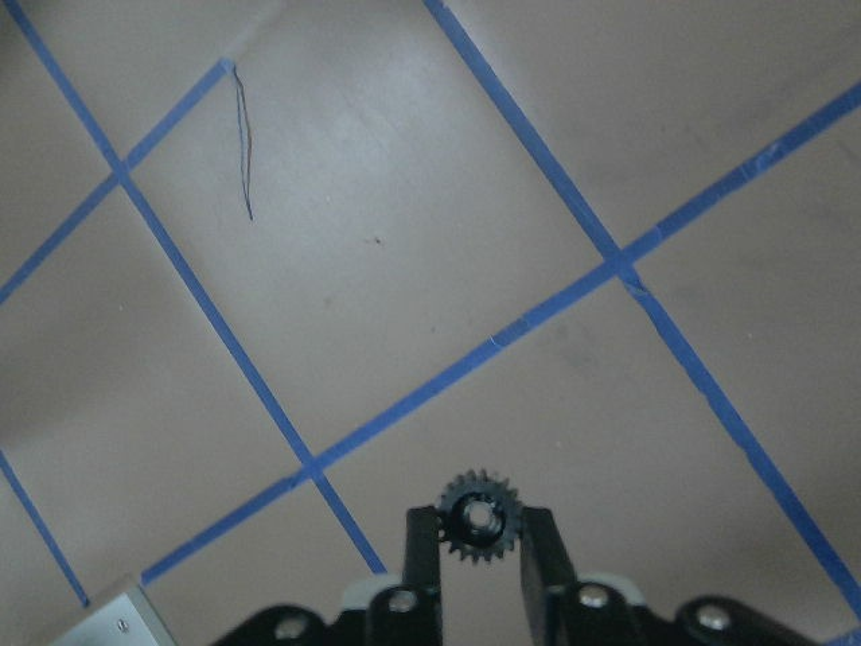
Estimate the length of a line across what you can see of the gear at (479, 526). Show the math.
Physical size ≈ 2.1 cm
Endpoints: (479, 473), (479, 557)
Size in pixels = 557 − 473 = 84 px
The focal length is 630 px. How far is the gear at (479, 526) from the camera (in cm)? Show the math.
Distance = focal length × physical size / size in pixels = 630 × 2.1 / 84 = 15.8 cm
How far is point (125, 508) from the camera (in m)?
0.484
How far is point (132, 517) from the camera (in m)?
0.483
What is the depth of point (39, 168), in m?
0.467
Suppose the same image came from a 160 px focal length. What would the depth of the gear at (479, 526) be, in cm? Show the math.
Distance = focal length × physical size / size in pixels = 160 × 2.1 / 84 = 4.0 cm
